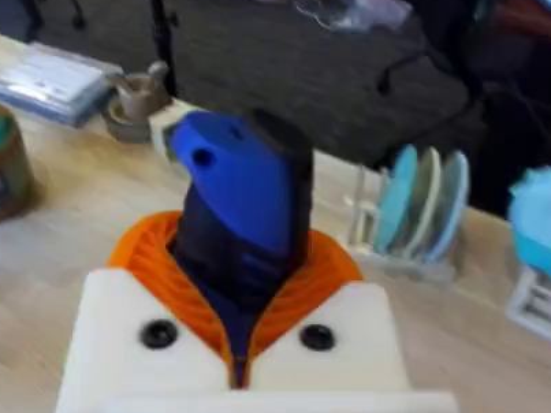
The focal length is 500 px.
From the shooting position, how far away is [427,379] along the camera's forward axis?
500 millimetres

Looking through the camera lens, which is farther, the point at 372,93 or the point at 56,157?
the point at 372,93

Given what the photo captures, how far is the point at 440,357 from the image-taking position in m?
0.519

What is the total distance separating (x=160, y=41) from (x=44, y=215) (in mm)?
430

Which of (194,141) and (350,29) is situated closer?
(194,141)

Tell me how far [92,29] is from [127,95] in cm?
229.0

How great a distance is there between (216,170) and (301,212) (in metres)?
0.031

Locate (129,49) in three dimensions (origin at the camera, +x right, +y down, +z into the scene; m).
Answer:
(-0.766, -0.822, 2.561)

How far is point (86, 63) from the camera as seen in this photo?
860 mm

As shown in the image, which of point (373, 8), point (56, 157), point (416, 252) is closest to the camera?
point (416, 252)

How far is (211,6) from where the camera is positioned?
130.54 inches

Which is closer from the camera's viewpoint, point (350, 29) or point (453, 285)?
point (453, 285)

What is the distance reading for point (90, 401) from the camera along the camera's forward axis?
112 millimetres

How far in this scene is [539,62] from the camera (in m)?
1.353

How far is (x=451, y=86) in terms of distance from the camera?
2705 millimetres

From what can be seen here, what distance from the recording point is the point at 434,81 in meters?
2.731

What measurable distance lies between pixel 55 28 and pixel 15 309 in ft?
8.557

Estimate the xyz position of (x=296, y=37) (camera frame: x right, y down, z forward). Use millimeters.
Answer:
(118, -1021, 3051)

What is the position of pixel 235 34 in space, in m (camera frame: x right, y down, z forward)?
(-0.245, -1.049, 3.049)

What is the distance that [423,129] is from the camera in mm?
2413

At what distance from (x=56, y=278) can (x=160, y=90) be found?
0.321 meters

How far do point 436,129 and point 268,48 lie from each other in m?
1.105

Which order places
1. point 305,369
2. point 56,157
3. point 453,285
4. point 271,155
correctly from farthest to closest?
point 56,157 → point 453,285 → point 271,155 → point 305,369
